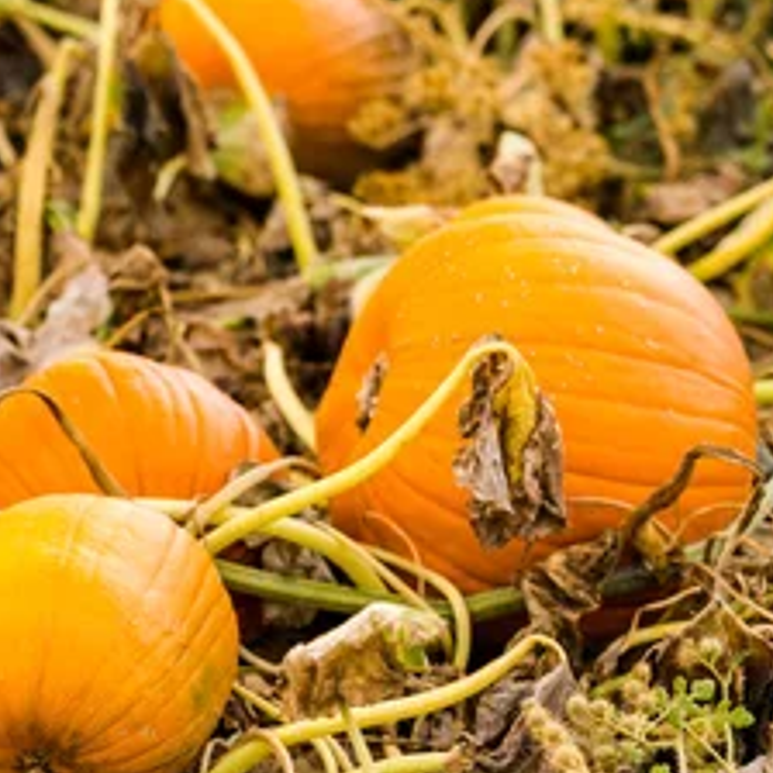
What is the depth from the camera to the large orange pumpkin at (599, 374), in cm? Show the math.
Edge pixels: (314, 421), (758, 421)
Physical span across the view ≈ 33.7 cm
Span in pixels = 758 − 314 = 444 px
Focal length ≈ 3070 px
Depth = focal length × physical span ÷ span in pixels = 3070 × 33.7 ÷ 444 = 233.0 cm
